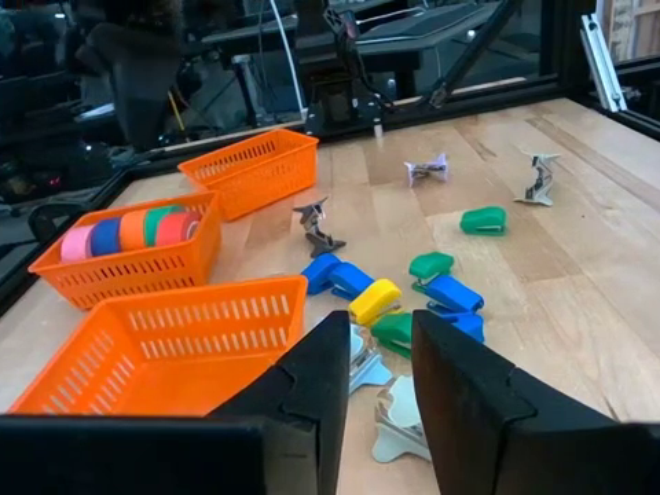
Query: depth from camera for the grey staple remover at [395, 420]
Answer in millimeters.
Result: Depth: 209 millimeters.
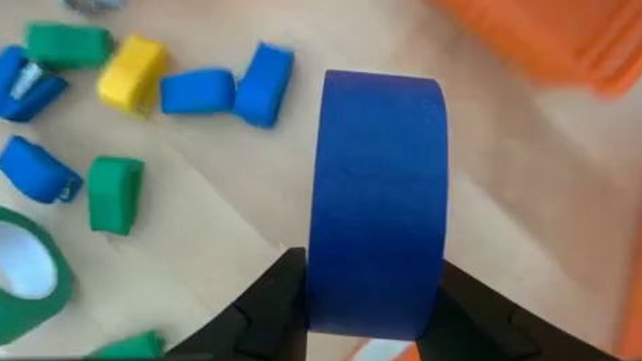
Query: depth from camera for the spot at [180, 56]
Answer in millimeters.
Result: Depth: 232 millimeters.
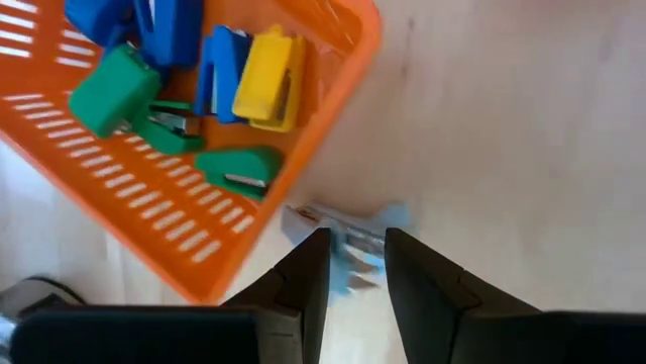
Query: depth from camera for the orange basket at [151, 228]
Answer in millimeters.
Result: Depth: 132 millimeters.
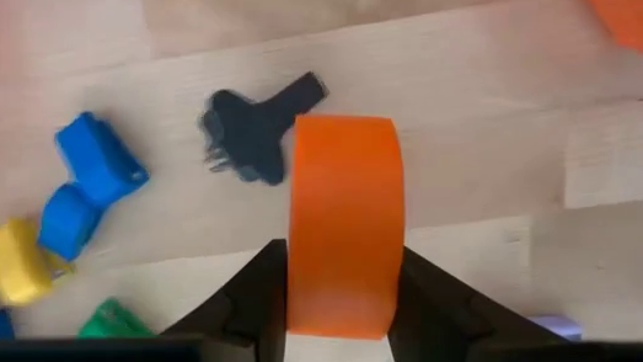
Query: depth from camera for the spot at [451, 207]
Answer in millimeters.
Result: Depth: 185 millimeters.
